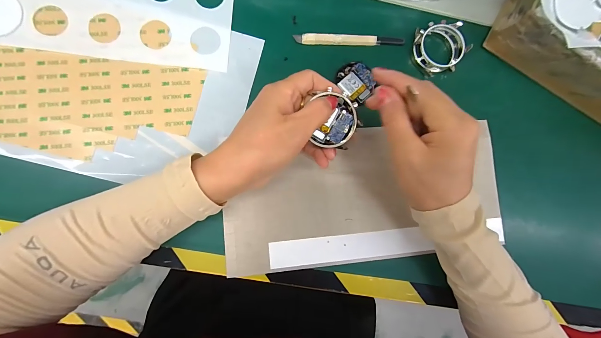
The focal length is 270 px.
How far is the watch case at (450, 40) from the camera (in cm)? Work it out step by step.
Edges: (412, 46), (472, 46)
Physical span across the view ≈ 6.2 cm
Span in pixels = 472 - 412 = 60 px
Depth = focal length · physical span / span in pixels = 270 · 6.2 / 60 = 27.9 cm
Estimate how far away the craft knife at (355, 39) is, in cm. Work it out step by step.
Edges: (294, 38), (404, 41)
Physical span across the view ≈ 11.2 cm
Span in pixels = √((404 - 294)² + (41 - 38)²) = 110 px
Depth = focal length · physical span / span in pixels = 270 · 11.2 / 110 = 27.5 cm
